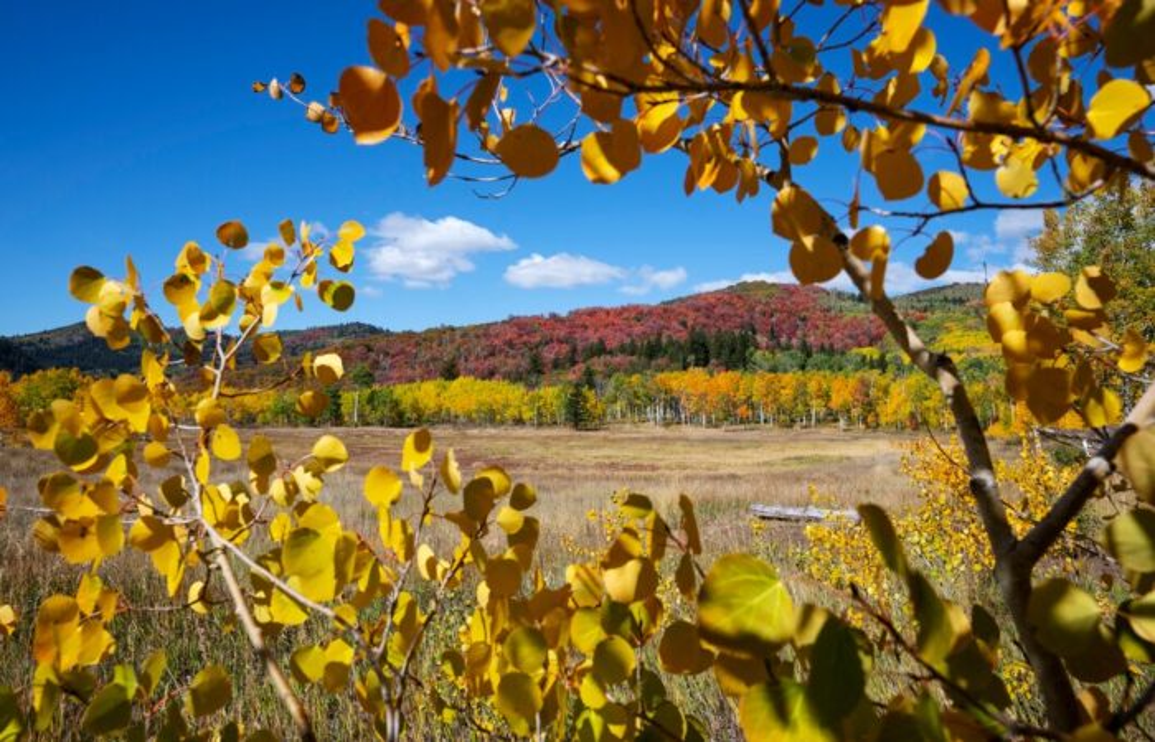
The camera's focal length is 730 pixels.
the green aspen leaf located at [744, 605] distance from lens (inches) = 13.9
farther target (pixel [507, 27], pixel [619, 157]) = pixel [619, 157]
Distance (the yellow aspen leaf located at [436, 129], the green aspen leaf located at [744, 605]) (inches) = 10.7
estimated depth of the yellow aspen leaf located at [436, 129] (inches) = 13.5
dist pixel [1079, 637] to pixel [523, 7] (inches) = 15.5
